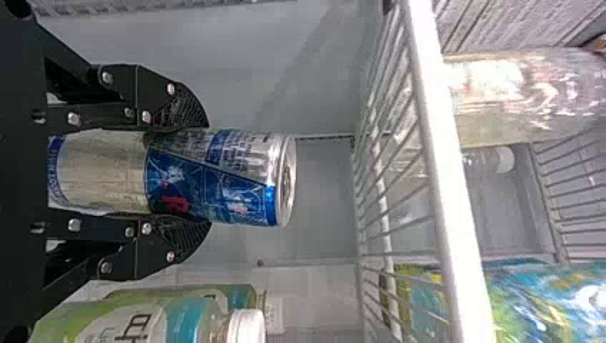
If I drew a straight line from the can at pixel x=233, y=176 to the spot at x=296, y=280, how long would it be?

330 millimeters

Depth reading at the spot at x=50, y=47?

97 millimeters

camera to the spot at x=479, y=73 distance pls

184 millimeters

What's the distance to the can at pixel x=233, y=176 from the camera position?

157 millimeters

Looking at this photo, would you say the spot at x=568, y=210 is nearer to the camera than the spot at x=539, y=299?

Nope

